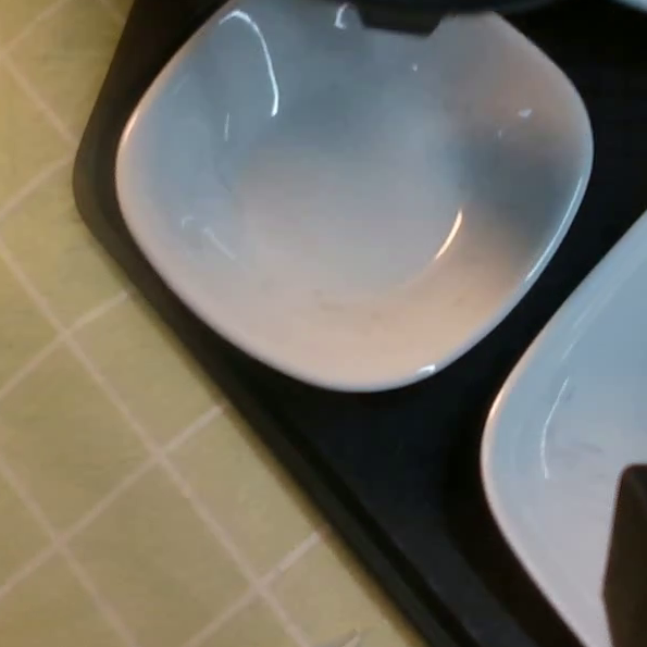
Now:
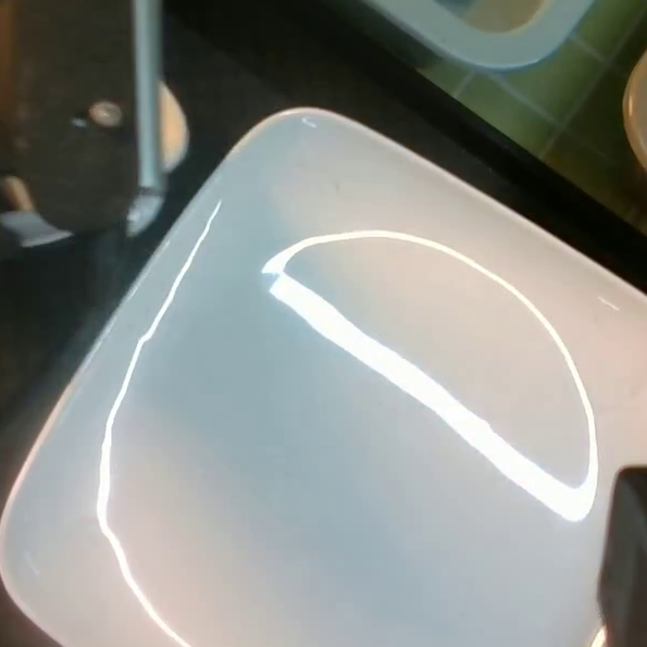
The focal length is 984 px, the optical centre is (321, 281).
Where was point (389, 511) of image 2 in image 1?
out of view
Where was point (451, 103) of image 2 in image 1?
out of view
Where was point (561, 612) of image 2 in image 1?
out of view
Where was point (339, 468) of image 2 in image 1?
out of view
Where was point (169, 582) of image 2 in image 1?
out of view
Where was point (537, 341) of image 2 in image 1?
out of view
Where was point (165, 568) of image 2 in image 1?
out of view
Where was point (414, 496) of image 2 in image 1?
out of view
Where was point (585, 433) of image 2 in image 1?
out of view
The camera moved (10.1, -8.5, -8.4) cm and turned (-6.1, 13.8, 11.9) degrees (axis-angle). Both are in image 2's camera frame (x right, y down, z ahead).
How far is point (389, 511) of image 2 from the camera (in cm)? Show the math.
Match in image 1: out of view, so can't triangulate
Estimated depth: about 39.9 cm
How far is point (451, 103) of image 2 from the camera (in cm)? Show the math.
Match in image 1: out of view, so can't triangulate
Estimated depth: about 43.3 cm
